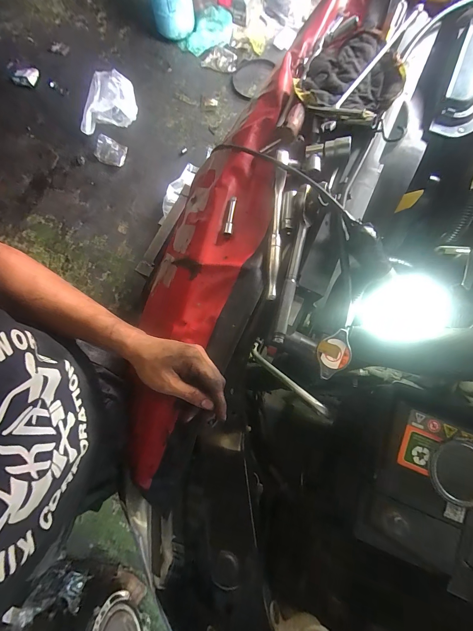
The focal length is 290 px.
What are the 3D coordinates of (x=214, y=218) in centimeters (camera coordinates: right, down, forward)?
(-3.7, -16.3, 48.8)

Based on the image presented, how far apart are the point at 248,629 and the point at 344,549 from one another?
188mm

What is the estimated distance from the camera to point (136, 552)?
4.164ft

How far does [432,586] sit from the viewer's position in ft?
1.28

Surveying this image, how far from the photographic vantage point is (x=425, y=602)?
14.86 inches

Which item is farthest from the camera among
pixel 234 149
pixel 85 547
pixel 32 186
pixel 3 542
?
pixel 32 186

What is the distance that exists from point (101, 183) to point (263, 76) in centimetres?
103.2

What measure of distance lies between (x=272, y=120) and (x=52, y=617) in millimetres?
1842

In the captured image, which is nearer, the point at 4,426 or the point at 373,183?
the point at 4,426

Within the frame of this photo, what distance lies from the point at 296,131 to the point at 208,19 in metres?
1.67

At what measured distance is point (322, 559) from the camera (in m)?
0.44

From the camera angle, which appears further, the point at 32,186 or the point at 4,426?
the point at 32,186

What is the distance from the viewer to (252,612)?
0.35 m

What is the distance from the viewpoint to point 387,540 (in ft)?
1.09

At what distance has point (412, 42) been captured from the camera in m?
0.51

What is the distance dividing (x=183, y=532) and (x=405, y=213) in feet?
2.34

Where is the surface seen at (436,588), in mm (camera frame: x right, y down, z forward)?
(267, 363, 386)

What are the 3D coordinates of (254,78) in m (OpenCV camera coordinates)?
(0.099, -1.273, 1.561)

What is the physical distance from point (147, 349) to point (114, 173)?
1.54 meters

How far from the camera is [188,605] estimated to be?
0.37 metres

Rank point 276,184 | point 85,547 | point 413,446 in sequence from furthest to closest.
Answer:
1. point 85,547
2. point 276,184
3. point 413,446

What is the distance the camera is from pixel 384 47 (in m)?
0.47
